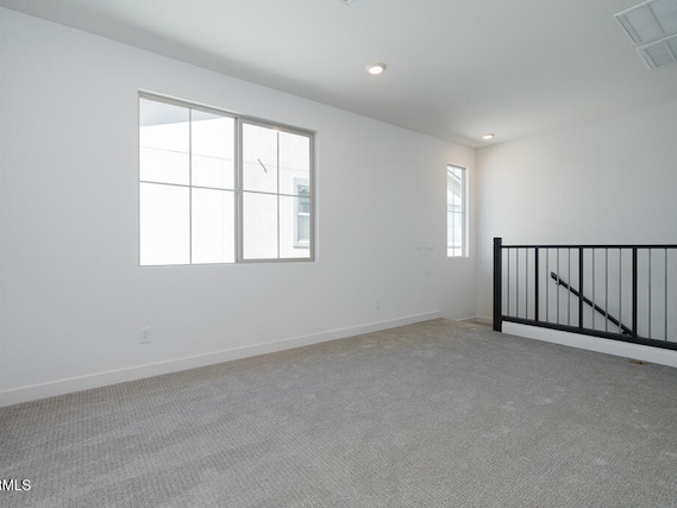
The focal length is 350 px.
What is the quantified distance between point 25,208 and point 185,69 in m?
1.69

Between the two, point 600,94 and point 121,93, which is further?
point 600,94

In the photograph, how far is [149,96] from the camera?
290 centimetres

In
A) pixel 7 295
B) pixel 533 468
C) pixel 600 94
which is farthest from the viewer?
pixel 600 94

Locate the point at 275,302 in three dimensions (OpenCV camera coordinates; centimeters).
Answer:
(-66, 50, 361)

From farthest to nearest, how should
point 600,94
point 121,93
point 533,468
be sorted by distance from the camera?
point 600,94, point 121,93, point 533,468

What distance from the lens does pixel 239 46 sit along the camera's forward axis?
2.82m

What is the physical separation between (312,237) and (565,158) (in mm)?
3750

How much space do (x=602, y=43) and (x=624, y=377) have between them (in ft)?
8.78

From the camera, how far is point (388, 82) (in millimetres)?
3525

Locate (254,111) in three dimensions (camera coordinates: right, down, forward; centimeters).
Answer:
(-85, -142, 345)

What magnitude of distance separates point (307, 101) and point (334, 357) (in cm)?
274

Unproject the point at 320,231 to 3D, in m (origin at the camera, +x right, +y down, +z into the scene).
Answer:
(-0.21, -0.26, 3.97)

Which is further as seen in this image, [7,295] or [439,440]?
[7,295]

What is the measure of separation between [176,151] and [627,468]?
365 centimetres

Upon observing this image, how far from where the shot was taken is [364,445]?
1.86 m

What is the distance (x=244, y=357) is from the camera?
3.35 metres

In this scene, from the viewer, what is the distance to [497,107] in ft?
13.9

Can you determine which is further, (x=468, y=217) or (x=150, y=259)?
(x=468, y=217)

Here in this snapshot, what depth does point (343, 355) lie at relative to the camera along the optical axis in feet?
11.4

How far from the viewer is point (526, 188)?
541cm

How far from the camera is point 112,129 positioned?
105 inches

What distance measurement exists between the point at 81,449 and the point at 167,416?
0.46 meters
